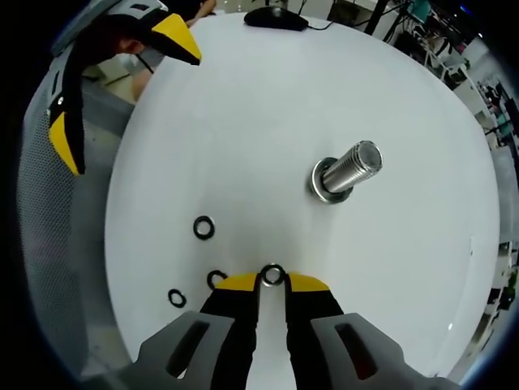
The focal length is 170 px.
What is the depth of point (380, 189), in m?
0.140
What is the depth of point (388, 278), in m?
0.126
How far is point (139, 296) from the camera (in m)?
0.118
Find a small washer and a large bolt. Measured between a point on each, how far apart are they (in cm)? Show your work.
Small washer: at (203, 219), depth ≈ 13.2 cm
Large bolt: at (334, 178), depth ≈ 10.5 cm
Difference across the image ≈ 10.0 cm
Depth difference = 13.2 − 10.5 = 2.7 cm
Total distance = √(difference across the image² + depth difference²) = √(10.0² + 2.7²) = 10.4 cm
